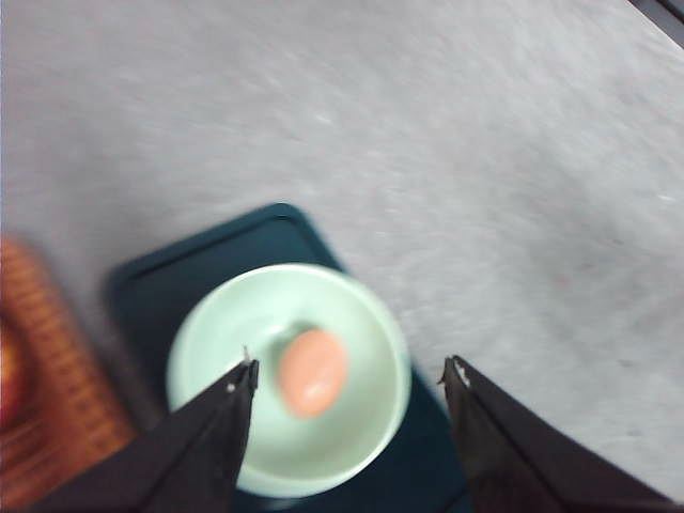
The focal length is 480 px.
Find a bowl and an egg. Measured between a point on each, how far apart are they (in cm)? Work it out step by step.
Bowl: at (297, 456), depth: about 29.3 cm
Egg: at (312, 369), depth: about 33.2 cm
Offset across the image: about 4.3 cm
Depth offset = 33.2 - 29.3 = 3.9 cm
Distance = sqrt(offset across the image^2 + depth offset^2) = sqrt(4.3^2 + 3.9^2) = 5.8 cm
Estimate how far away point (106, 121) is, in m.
0.409
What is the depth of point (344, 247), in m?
0.406
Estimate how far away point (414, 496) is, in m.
0.324
